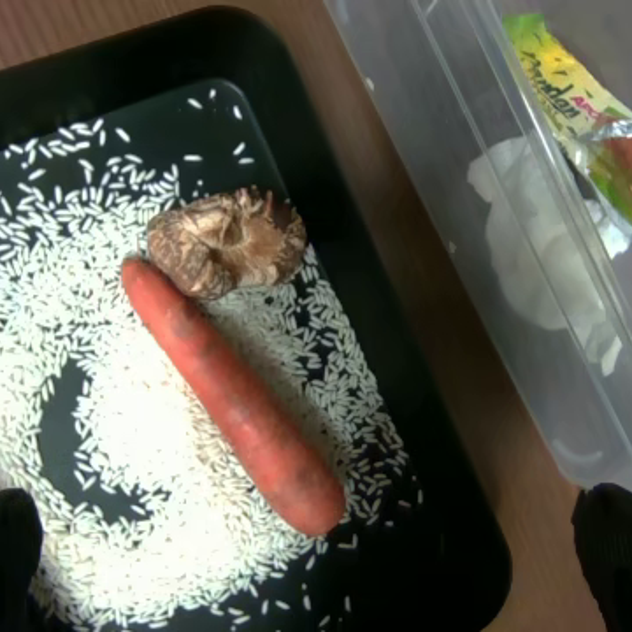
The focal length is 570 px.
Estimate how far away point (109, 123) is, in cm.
23.6
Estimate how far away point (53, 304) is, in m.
0.227
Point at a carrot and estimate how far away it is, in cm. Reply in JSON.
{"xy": [299, 488], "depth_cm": 22.4}
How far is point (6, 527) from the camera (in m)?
0.085
